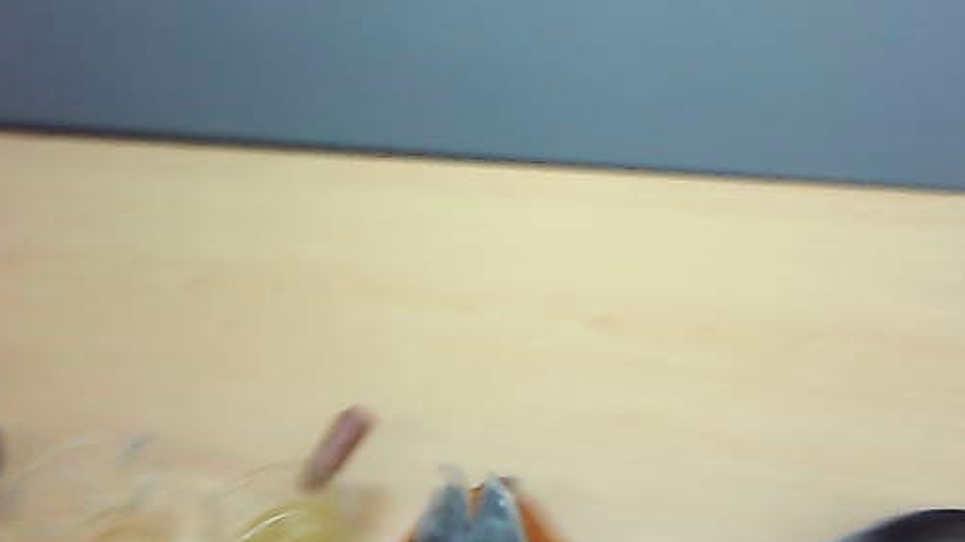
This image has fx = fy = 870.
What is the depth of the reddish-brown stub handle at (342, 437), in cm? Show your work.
Real span ≈ 5.0 cm
Opposite edges: (302, 487), (365, 409)
Apparent span = √((365 - 302)² + (487 - 409)²) = 100 px
Distance = focal length × real span / apparent span = 870 × 5.0 / 100 = 43.5 cm
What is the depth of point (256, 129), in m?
0.83
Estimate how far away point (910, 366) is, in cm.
54.5
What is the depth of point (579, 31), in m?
0.71
